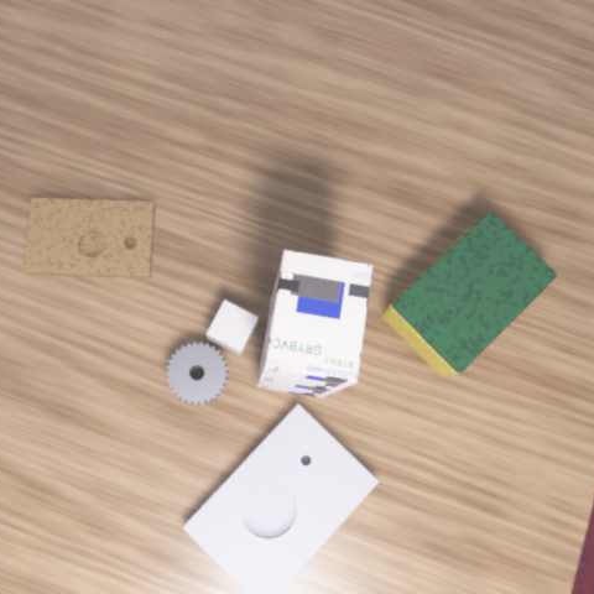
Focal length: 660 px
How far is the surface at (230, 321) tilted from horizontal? 0°
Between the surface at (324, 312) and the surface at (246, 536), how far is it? 7 in
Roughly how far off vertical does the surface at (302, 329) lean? 90°
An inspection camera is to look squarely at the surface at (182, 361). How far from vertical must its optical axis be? 0°
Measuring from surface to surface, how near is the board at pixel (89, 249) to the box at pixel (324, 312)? 3 in
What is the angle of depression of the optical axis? 77°
